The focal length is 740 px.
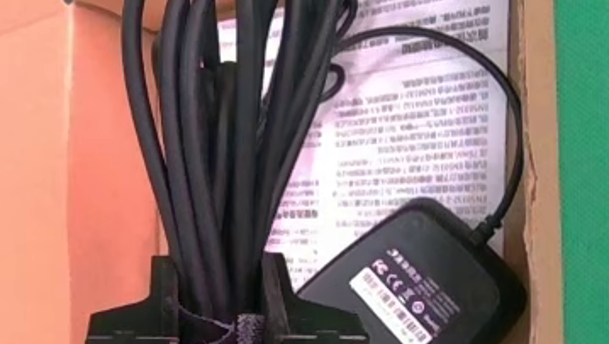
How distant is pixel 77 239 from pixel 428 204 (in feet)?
0.438

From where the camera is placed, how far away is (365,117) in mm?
269

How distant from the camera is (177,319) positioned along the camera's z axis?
0.140 meters

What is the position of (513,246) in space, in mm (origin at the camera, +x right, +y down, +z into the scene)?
(62, 24, 238)

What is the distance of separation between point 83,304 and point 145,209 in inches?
1.97

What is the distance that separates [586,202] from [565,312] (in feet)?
0.109

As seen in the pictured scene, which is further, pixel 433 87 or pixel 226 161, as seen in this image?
pixel 433 87

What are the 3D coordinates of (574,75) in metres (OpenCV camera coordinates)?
(0.078, -0.027, 0.240)

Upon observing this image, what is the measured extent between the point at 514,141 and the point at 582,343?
0.210 feet

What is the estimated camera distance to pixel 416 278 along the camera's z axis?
0.224m

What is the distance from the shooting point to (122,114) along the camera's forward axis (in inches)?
11.72

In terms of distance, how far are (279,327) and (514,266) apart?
0.118 meters

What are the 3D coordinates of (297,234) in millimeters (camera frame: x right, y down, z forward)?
(-3, 24, 279)

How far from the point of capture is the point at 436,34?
256 mm

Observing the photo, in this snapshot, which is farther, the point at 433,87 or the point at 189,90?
the point at 433,87

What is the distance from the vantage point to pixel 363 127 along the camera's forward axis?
270 millimetres

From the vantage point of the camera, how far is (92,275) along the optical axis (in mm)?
282

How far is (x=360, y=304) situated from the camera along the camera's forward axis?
22.7 cm

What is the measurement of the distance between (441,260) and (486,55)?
69 mm

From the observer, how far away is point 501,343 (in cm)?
22.1
